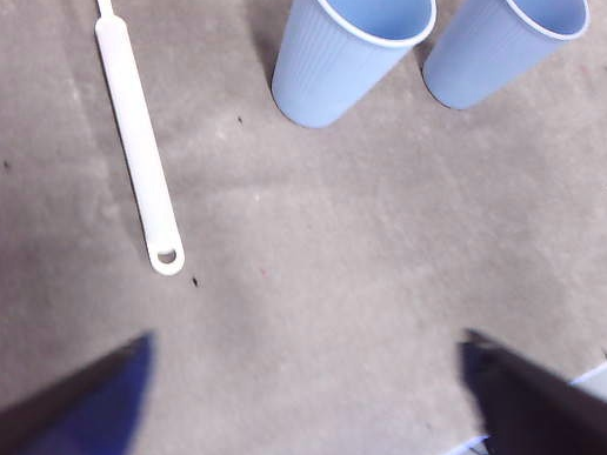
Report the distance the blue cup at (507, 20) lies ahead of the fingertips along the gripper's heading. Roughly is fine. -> about 0.27 meters
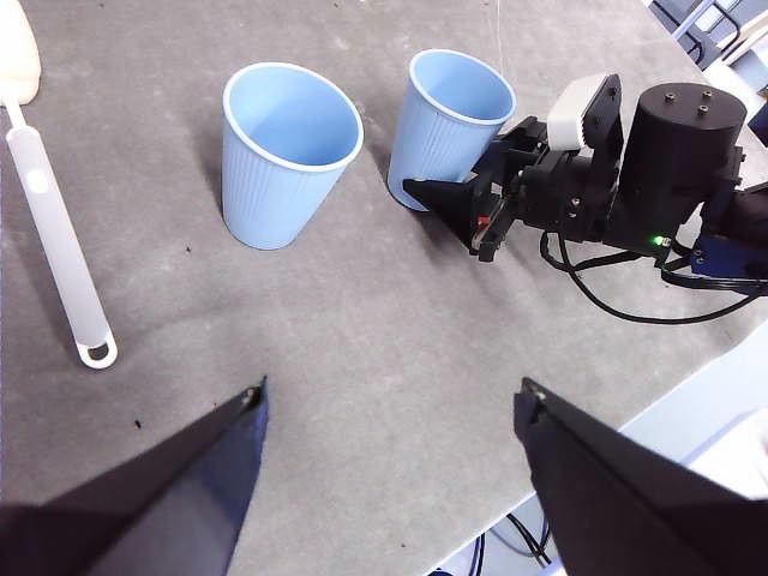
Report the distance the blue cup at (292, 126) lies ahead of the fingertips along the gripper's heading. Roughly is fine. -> about 0.27 meters
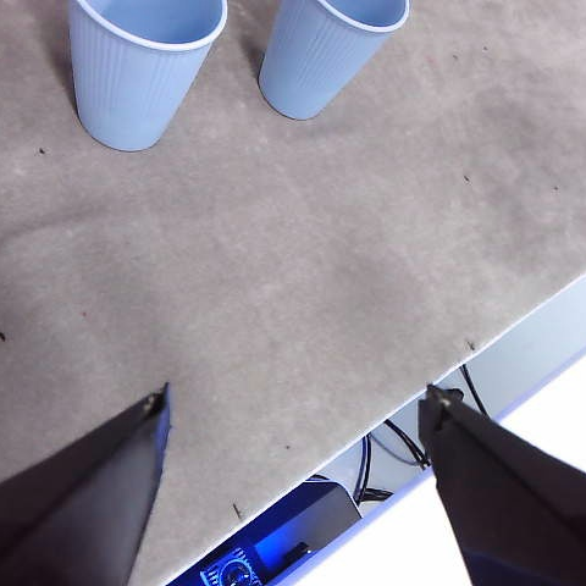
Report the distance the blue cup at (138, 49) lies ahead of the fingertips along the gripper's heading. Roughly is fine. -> about 0.18 meters
